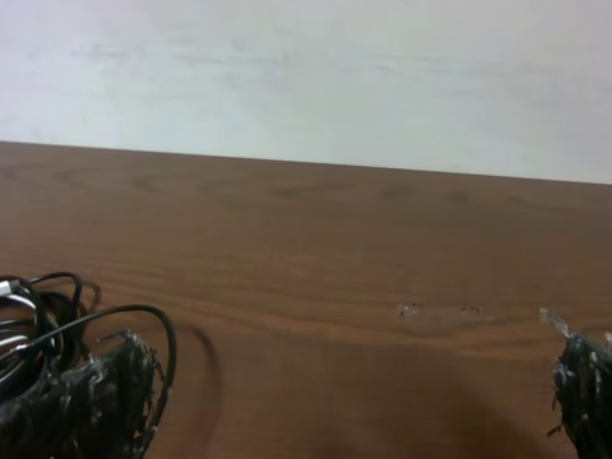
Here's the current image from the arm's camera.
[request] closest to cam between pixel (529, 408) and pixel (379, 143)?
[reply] Pixel (529, 408) is nearer.
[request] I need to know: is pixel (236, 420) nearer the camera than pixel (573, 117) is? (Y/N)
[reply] Y
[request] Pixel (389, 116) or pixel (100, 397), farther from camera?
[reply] Pixel (389, 116) is farther.
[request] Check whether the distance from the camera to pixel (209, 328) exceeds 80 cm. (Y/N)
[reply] N
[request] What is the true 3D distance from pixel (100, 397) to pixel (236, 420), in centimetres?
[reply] About 21 cm.
